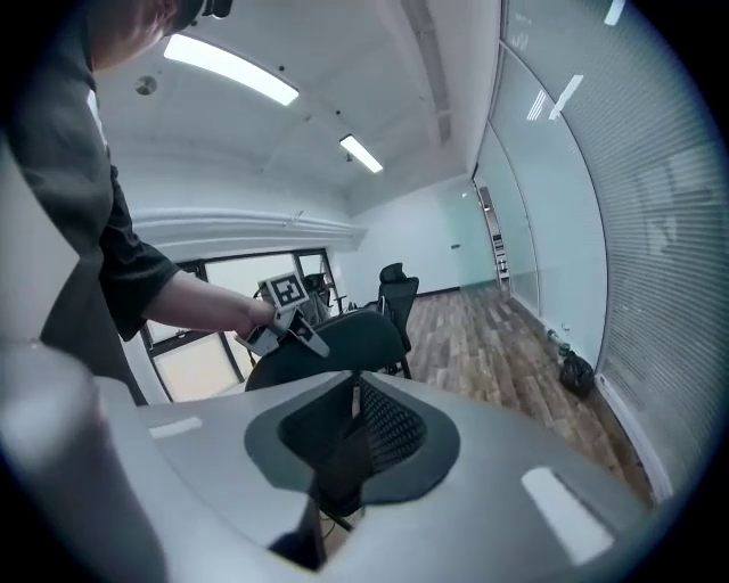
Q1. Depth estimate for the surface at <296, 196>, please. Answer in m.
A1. 2.936

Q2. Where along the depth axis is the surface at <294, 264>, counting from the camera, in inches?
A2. 128.9

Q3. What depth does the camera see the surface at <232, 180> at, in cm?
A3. 190.6

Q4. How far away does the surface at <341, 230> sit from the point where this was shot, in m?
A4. 3.652

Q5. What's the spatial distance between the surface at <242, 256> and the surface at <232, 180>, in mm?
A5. 1165

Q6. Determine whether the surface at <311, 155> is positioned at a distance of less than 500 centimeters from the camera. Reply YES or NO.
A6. YES.

